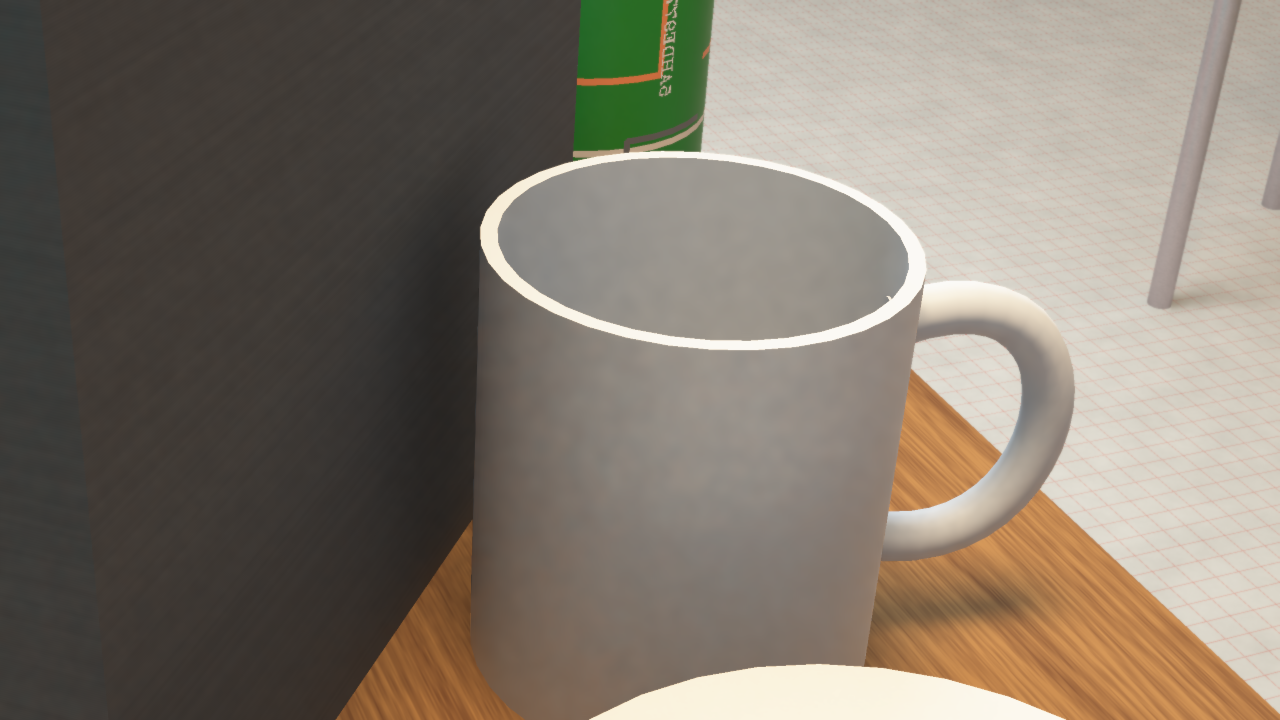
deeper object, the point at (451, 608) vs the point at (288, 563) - the point at (451, 608)
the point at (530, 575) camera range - 33.1 cm
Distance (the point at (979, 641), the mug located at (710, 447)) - 10.1 cm
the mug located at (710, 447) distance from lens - 30.5 cm
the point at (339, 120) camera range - 29.1 cm
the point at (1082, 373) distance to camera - 205.1 cm
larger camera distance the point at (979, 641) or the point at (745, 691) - the point at (979, 641)
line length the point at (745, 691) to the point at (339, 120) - 10.8 cm
